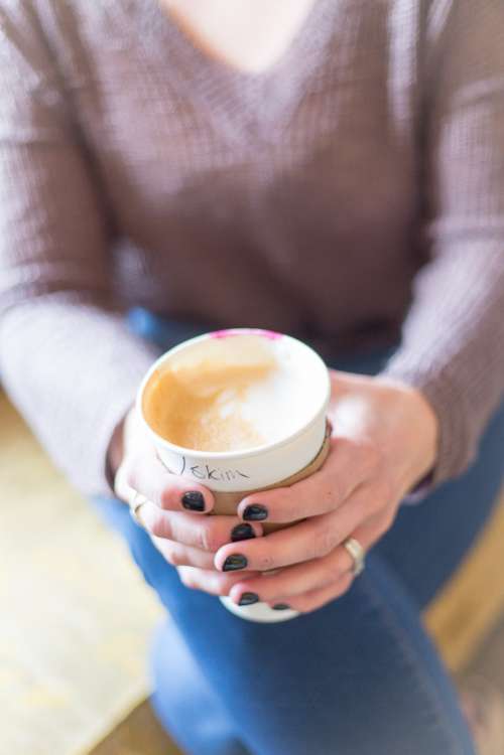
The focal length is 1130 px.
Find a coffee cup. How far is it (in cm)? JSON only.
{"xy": [239, 419], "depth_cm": 54.5}
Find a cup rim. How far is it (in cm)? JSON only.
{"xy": [242, 451], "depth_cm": 49.5}
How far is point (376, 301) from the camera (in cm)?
78.9
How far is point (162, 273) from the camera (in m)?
0.805
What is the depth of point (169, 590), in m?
0.674
